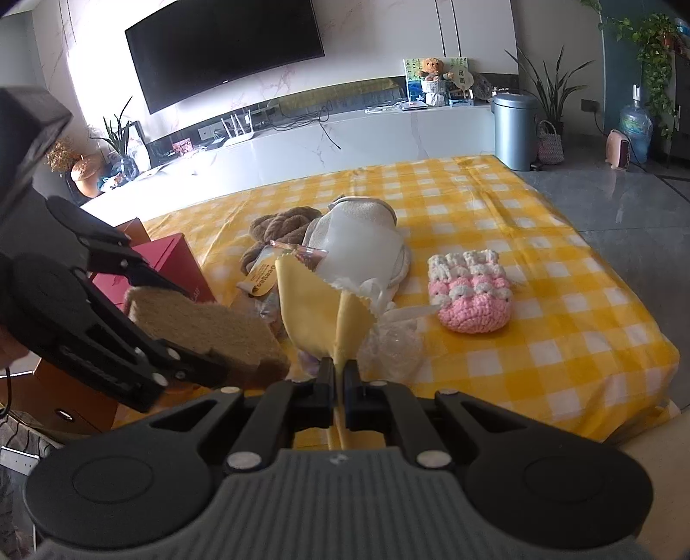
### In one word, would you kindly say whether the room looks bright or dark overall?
Bright

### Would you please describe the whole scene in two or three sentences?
A black gripper is in the foreground, with a pale yellow, floppy item at its tips, above a surface covered by a yellow and white checked cloth. On the cloth are a pink and white knitted item, a white item, some clear plastic and a brown bundle, with a reddish-pink box to the left. Behind them are a long white console, a wall-mounted television, several plants and a grey bin on a dark grey floor.

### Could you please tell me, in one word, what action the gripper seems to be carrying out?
Grasping

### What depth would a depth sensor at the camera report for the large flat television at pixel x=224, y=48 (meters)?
Around 1.355 m.

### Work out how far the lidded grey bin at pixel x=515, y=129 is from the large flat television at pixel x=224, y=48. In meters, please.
Around 1.620 m.

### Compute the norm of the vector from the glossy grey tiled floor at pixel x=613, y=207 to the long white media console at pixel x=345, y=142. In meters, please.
Around 1.419 m.

